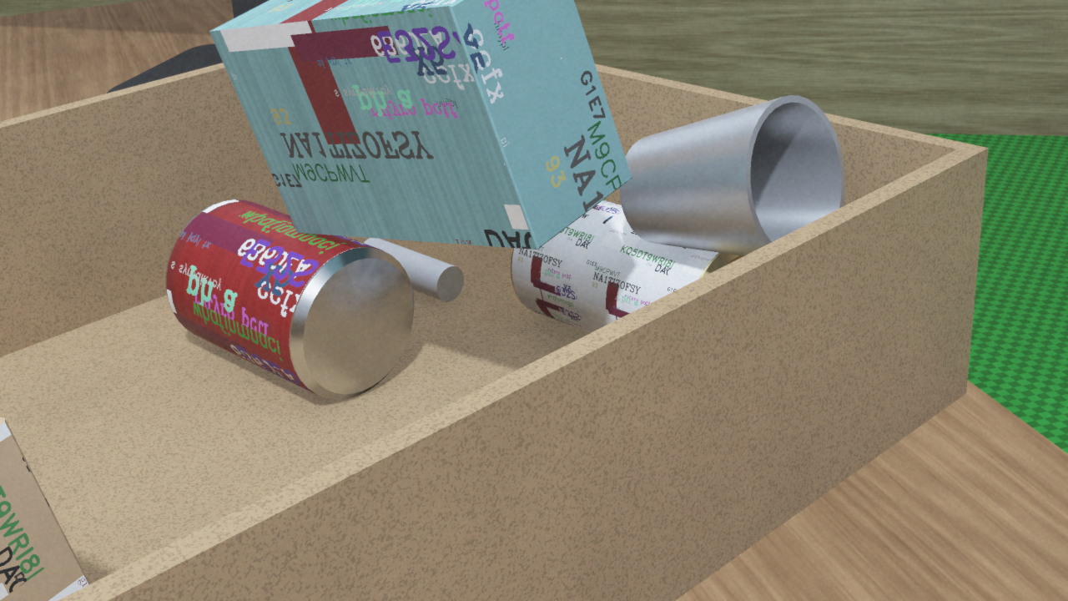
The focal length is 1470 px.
Depth comparison of the can at [290, 298] and the cylinder at [425, 271]: the farther is the cylinder.
Going straight from the cylinder at [425, 271] to the box at [426, 116] covers 219 mm.
From the viewpoint of this photo, pixel [603, 479] is 496 mm away.
The distance from the cup at [713, 180] to the can at [290, 298] is 197 mm.
